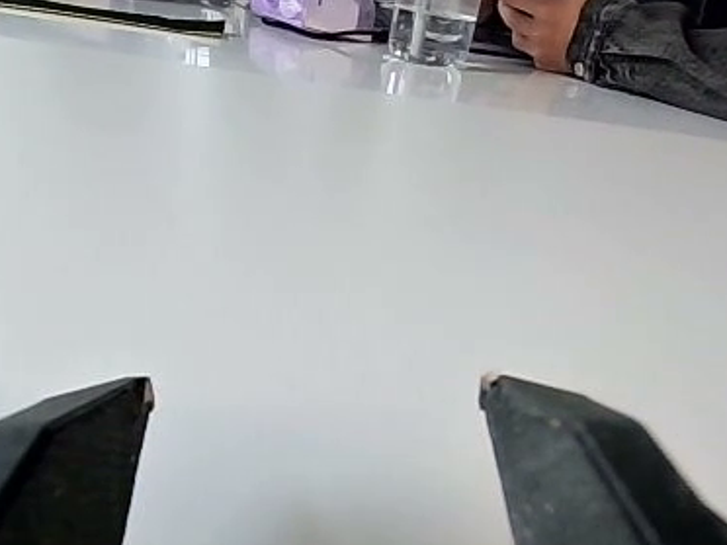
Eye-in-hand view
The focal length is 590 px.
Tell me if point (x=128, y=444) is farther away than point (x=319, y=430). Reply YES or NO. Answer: NO
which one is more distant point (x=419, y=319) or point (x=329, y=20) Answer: Ranking point (x=419, y=319) and point (x=329, y=20) by depth, the farther comes out as point (x=329, y=20).
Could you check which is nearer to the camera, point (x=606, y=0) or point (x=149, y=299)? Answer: Out of point (x=606, y=0) and point (x=149, y=299), closest to the camera is point (x=149, y=299).
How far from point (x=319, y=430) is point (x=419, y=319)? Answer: Taking depth into account, point (x=419, y=319) and point (x=319, y=430) are 0.069 m apart.
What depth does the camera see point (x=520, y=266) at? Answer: The picture puts point (x=520, y=266) at a depth of 0.250 m.
